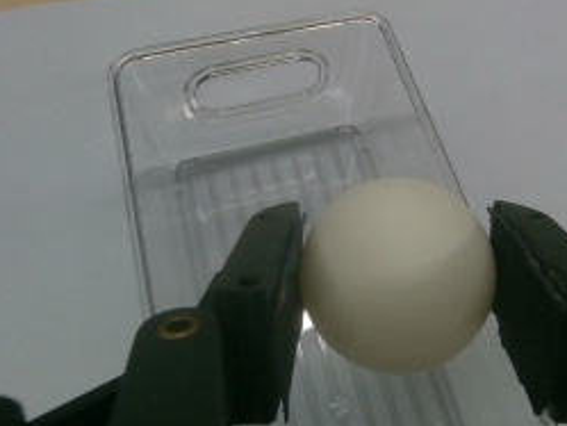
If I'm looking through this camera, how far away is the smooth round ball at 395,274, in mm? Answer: About 84 millimeters
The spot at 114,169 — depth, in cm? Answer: About 24.4 centimeters
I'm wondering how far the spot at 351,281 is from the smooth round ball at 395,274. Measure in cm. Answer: About 0.8 centimeters
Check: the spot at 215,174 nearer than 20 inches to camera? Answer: Yes
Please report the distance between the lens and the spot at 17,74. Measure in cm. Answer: About 26.6 centimeters
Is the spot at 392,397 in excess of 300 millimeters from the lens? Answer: No
